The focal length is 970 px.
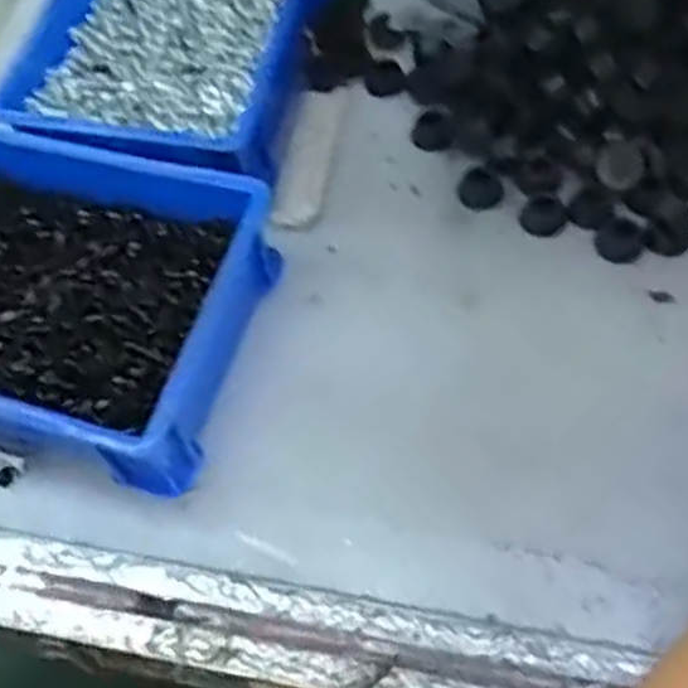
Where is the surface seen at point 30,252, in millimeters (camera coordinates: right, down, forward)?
(-163, -48, 507)

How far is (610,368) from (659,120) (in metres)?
0.141

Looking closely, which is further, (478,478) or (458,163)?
(458,163)

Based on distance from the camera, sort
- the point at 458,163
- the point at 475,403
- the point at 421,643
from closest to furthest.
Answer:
1. the point at 421,643
2. the point at 475,403
3. the point at 458,163

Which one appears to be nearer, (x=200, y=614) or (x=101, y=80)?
(x=200, y=614)

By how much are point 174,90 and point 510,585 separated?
31.1cm

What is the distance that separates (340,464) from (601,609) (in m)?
0.130

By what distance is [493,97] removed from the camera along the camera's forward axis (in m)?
0.520

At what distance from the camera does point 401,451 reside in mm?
462

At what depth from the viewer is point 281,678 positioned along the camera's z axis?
41.9cm

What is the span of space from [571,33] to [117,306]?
281 mm

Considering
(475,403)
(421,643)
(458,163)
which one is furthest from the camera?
(458,163)

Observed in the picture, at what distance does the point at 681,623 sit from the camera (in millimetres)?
415

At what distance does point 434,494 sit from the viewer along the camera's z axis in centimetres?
45.1

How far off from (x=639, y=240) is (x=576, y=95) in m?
0.086

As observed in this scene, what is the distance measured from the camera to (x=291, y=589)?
0.437m

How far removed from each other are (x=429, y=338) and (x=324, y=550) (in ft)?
0.379

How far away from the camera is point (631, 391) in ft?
1.509

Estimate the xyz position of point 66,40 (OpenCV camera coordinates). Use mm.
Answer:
(-160, -175, 548)

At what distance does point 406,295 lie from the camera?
0.498 m

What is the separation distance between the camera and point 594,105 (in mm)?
508

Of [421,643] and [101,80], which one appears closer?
[421,643]

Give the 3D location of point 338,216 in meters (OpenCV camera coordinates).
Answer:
(-0.003, -0.070, 0.521)
